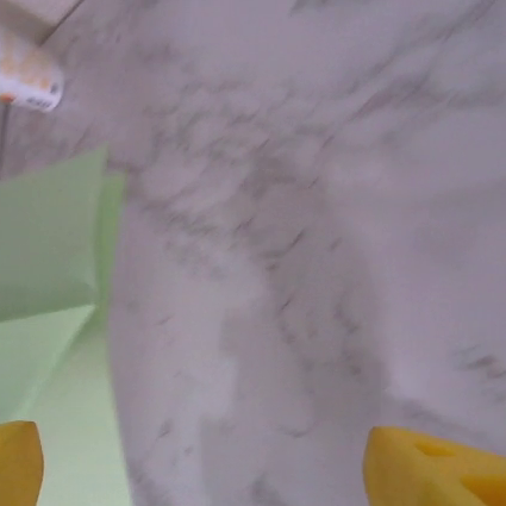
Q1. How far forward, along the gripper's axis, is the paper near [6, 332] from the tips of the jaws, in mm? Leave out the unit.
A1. 89

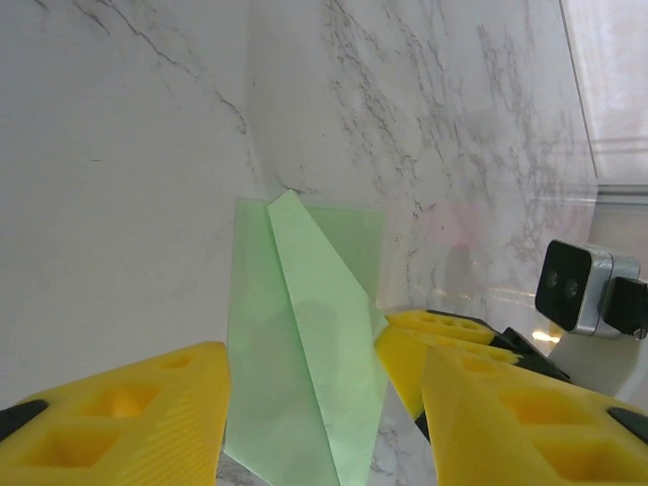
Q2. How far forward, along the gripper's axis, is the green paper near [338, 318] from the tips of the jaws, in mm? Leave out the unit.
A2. 84

